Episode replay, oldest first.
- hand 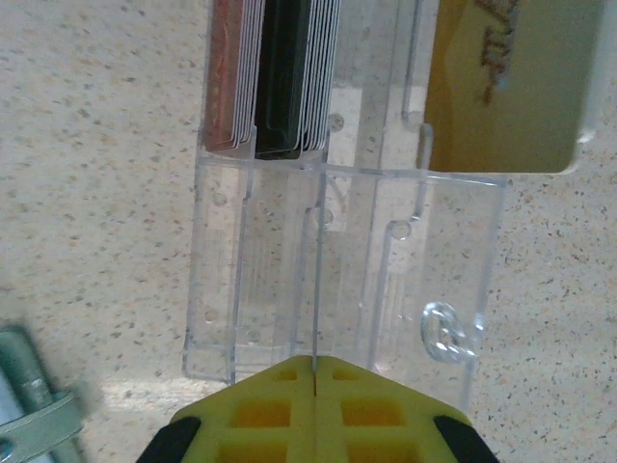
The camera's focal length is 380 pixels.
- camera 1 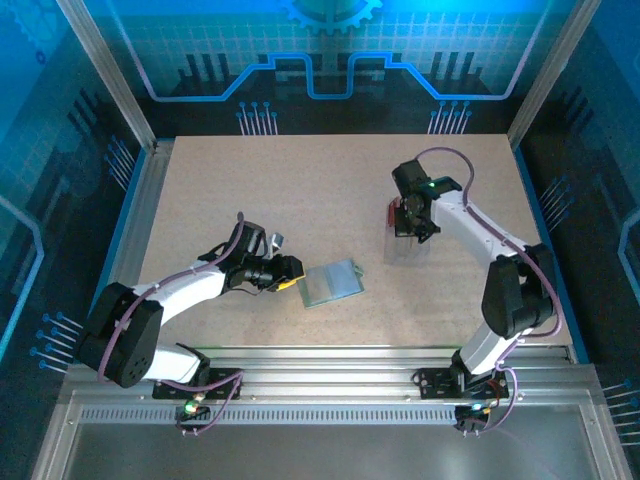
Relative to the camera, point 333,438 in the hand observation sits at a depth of 0.058 m.
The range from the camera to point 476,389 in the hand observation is 0.217 m.
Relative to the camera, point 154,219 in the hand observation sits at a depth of 0.192 m.
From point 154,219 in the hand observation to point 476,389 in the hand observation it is 0.202 m.
